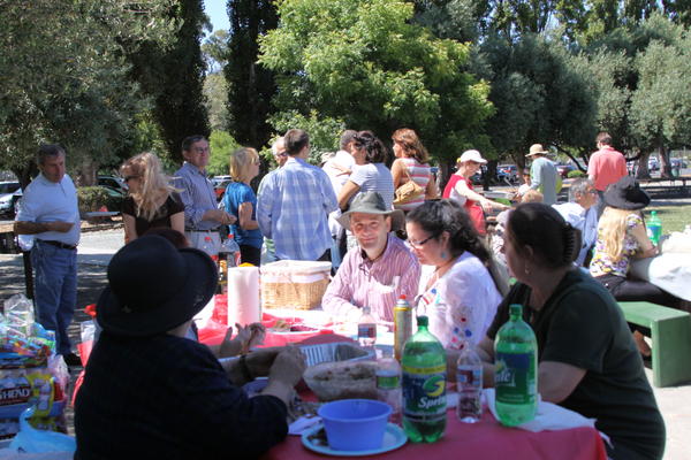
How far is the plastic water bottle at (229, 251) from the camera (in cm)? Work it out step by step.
Edges: (229, 234), (228, 266)
True size ≈ 26.2 cm
Apparent size = √((229 - 228)² + (266 - 234)²) = 32 px
Focal length ≈ 660 px
Distance = focal length · true size / apparent size = 660 · 26.2 / 32 = 540.4 cm
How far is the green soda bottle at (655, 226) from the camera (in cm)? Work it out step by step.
Edges: (651, 210), (657, 246)
True size ≈ 37.2 cm
Apparent size = √((657 - 651)² + (246 - 210)²) = 36 px
Distance = focal length · true size / apparent size = 660 · 37.2 / 36 = 682.0 cm
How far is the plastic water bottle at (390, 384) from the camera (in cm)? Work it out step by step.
Edges: (391, 358), (392, 416)
True size ≈ 18.6 cm
Apparent size = √((392 - 391)² + (416 - 358)²) = 58 px
Distance = focal length · true size / apparent size = 660 · 18.6 / 58 = 211.7 cm
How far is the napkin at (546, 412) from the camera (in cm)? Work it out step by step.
Edges: (484, 399), (594, 426)
True size ≈ 34.2 cm
Apparent size = √((594 - 484)² + (426 - 399)²) = 113 px
Distance = focal length · true size / apparent size = 660 · 34.2 / 113 = 199.8 cm
